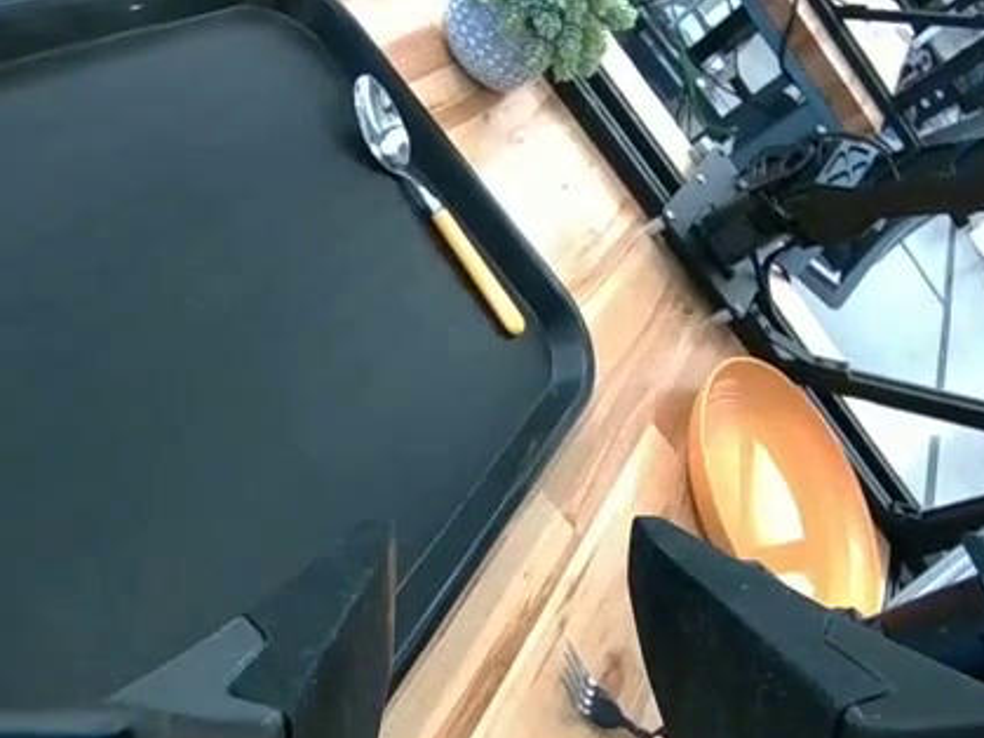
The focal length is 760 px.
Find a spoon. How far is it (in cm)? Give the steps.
Position in the image: (383, 130)
Edge pixels: (354, 82), (507, 333)
Size in the image = sqrt((507 - 354)^2 + (333 - 82)^2) = 294 px
Actual size ≈ 19.3 cm
Depth = focal length * actual size / size in the image = 760 * 19.3 / 294 = 49.9 cm
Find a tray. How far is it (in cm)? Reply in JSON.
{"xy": [106, 356], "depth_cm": 34.2}
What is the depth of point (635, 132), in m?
0.737
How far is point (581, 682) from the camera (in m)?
0.446
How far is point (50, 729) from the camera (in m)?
0.035
